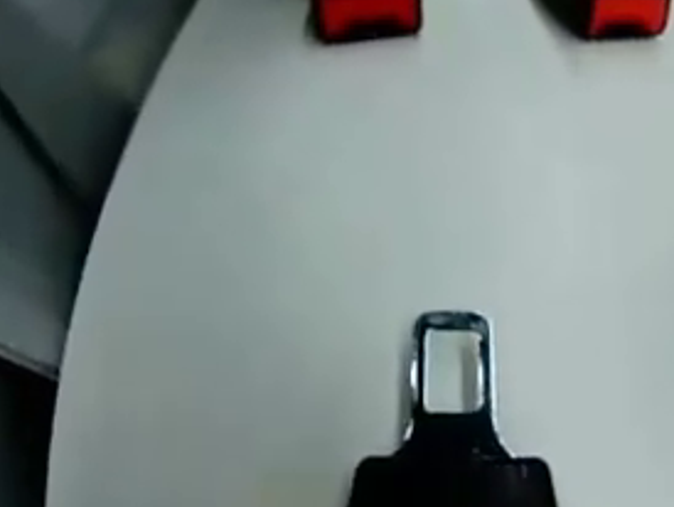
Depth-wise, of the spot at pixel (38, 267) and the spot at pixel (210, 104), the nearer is the spot at pixel (38, 267).
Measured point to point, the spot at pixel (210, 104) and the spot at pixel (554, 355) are 7.2in apart.
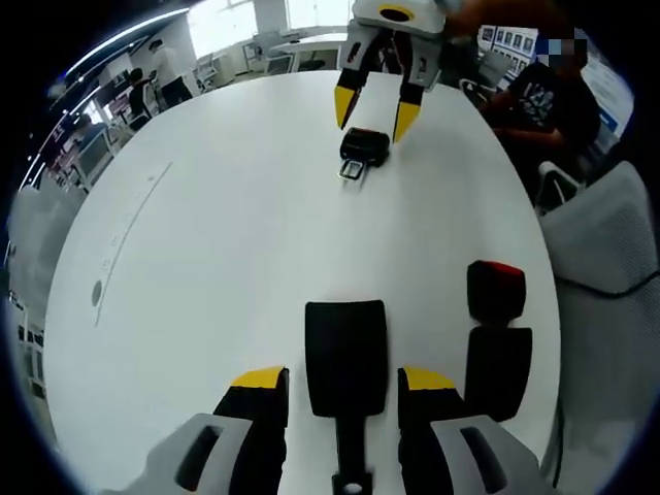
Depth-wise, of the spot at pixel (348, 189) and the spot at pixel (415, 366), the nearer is the spot at pixel (415, 366).
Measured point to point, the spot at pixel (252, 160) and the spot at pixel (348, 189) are 5.5in apart.
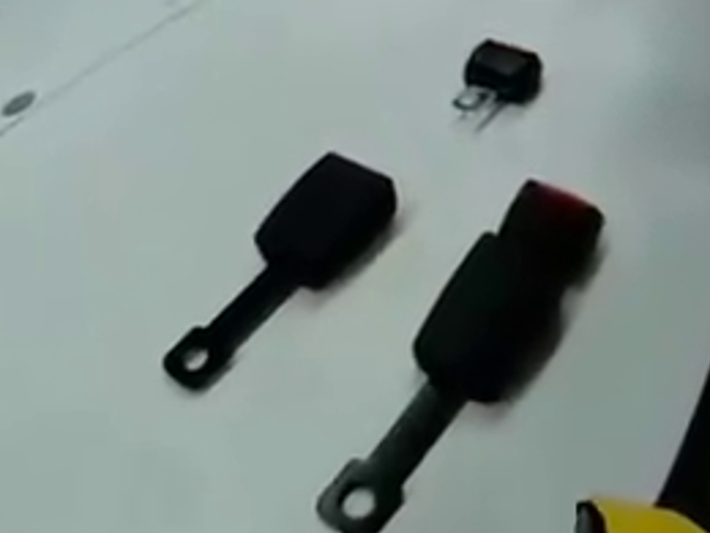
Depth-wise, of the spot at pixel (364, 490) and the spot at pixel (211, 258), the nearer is the spot at pixel (364, 490).
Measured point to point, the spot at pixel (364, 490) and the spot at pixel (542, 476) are 3.1in apart.
